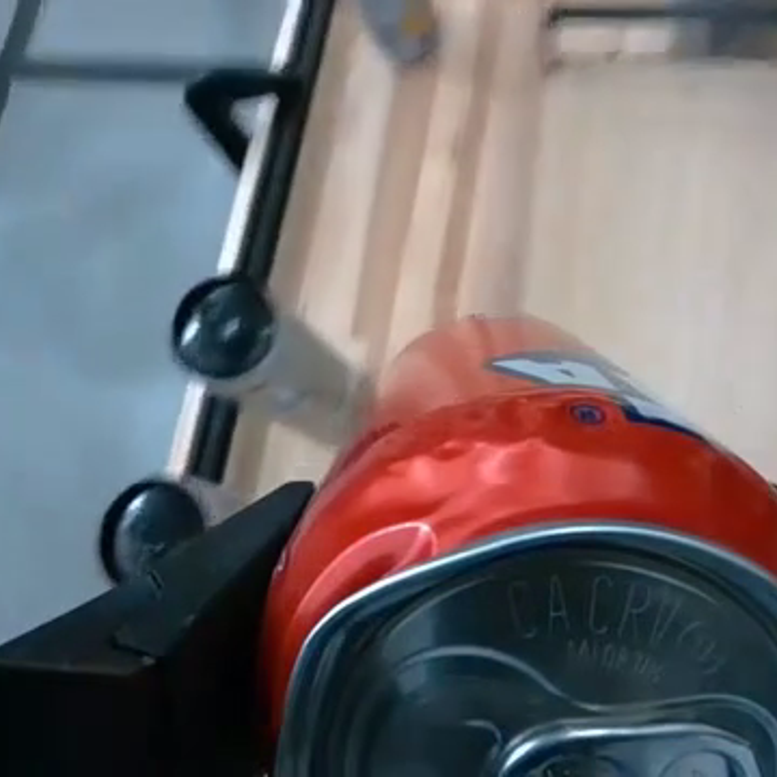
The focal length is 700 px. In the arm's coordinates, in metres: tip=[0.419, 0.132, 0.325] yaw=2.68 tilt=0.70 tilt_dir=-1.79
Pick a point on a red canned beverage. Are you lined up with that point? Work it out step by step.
Red canned beverage: pixel (555, 607)
Going straight down, the gripper lands at: (526, 516)
Gap right in the image ≈ 0.007 m
Gap up in the image ≈ -0.014 m
Image right, in the arm's axes = (cos(yaw), sin(yaw)) = (cos(2.68), sin(2.68)) = (-0.895, 0.445)
Image up, in the arm's axes = (-sin(yaw), cos(yaw)) = (-0.445, -0.895)
Move = gap right · image right + gap up · image up = 0.007 · (-0.895, 0.445) + (-0.014) · (-0.445, -0.895) = (0.000, 0.016) m
New position = tip + move = (0.419, 0.132) + (0.000, 0.016) = (0.419, 0.148) m
Distance to move = √(0.000² + 0.016²) = 0.016 m
Lined up (within 0.02 m)? 0.016 < 0.02, so yes
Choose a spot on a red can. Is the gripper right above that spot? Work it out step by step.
Red can: pixel (516, 441)
Going straight down, the gripper lands at: (526, 516)
Gap right in the image ≈ 0.004 m
Gap up in the image ≈ 0.001 m
Image right, in the arm's axes = (cos(yaw), sin(yaw)) = (cos(2.68), sin(2.68)) = (-0.895, 0.445)
Image up, in the arm's axes = (-sin(yaw), cos(yaw)) = (-0.445, -0.895)
Move = gap right · image right + gap up · image up = 0.004 · (-0.895, 0.445) + 0.001 · (-0.445, -0.895) = (-0.004, 0.001) m
New position = tip + move = (0.419, 0.132) + (-0.004, 0.001) = (0.415, 0.133) m
Distance to move = √((-0.004)² + 0.001²) = 0.004 m
Lined up (within 0.02 m)? 0.004 < 0.02, so yes
